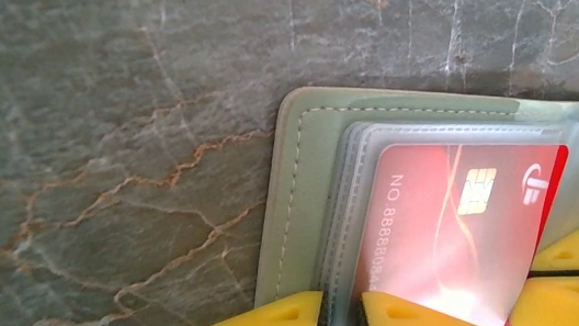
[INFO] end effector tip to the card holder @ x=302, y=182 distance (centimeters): 3.2
